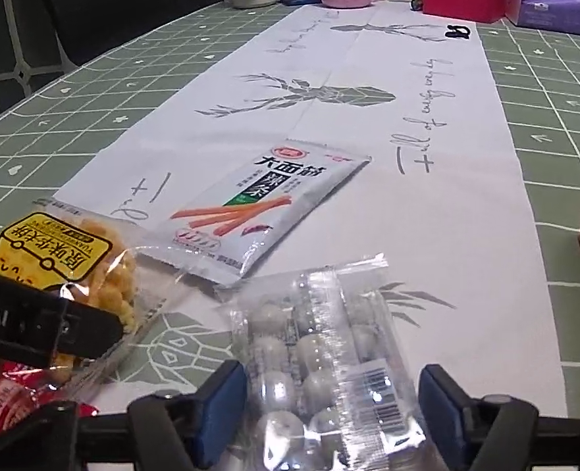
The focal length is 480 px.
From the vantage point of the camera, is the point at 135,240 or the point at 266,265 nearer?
the point at 266,265

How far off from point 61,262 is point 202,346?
0.065m

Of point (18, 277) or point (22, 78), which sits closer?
point (18, 277)

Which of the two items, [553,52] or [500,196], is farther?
[553,52]

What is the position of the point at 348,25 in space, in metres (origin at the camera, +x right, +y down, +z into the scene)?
(0.077, -0.296, 0.647)

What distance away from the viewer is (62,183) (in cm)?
31.7

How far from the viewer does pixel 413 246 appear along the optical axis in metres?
0.227

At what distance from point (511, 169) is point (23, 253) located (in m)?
0.269

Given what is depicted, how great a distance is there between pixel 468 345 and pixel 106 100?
420 mm

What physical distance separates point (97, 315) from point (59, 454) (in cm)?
10.3

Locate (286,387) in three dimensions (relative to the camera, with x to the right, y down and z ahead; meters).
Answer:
(-0.002, 0.045, 0.141)

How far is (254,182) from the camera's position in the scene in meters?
0.269

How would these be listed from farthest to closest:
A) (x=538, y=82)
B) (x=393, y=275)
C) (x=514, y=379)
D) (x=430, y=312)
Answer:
1. (x=538, y=82)
2. (x=393, y=275)
3. (x=430, y=312)
4. (x=514, y=379)

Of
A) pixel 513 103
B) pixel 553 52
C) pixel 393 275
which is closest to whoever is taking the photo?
pixel 393 275

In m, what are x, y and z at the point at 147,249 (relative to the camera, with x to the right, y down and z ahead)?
(-0.071, 0.007, 0.238)

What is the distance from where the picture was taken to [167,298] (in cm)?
21.1

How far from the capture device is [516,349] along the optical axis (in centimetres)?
17.0

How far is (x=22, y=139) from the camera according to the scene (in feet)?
1.340

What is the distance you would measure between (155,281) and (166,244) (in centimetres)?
2.5

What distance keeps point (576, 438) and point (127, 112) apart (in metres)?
0.426

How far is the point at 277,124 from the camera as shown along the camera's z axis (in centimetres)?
35.9

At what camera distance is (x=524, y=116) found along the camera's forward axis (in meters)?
0.353

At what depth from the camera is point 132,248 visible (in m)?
0.241
